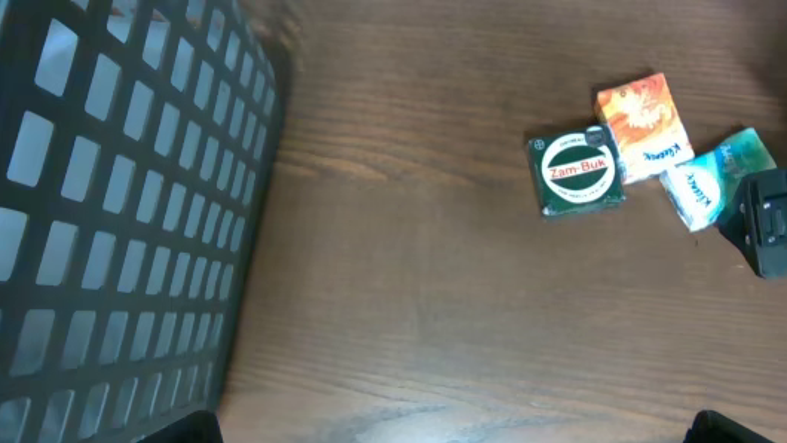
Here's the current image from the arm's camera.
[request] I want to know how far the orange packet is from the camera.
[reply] ~0.369 metres
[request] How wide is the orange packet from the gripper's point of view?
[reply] ~0.051 metres
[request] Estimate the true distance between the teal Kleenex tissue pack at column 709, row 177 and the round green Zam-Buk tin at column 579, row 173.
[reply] ~0.094 metres
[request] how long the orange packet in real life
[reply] ~0.075 metres
